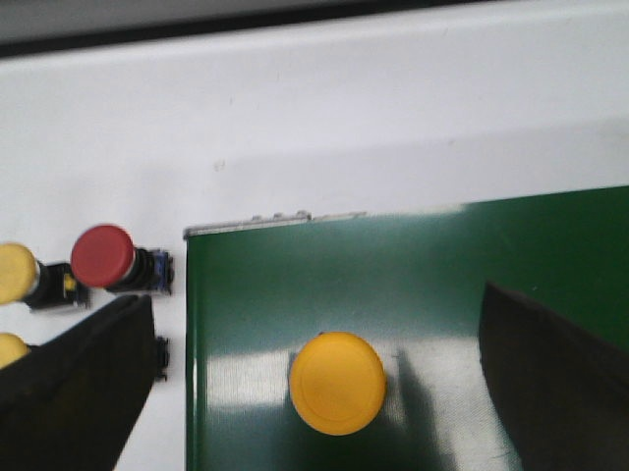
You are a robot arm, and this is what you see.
[request] Estimate the true distance between the surface at (239, 87) and the surface at (116, 128). Measure in cm. Leave out the unit.
[reply] 10.6
[request] What's the as-the-crow-flies distance from the surface at (210, 69) to the surface at (63, 393)? Measure in cm. Leave out the unit.
[reply] 37.1
[request] Which has the larger distance to the camera, the surface at (92, 338) or the surface at (210, 69)?
[reply] surface at (210, 69)
[request] Camera-to-surface at (63, 393) range? Measure in cm. Leave out the unit.
[reply] 7.0
[request] How far is the surface at (313, 257) from where the picture was taken? Measure in cm. Leave out the unit.
[reply] 27.7
[request] Range to the surface at (239, 87)? Measure in cm. Leave out the unit.
[reply] 39.8
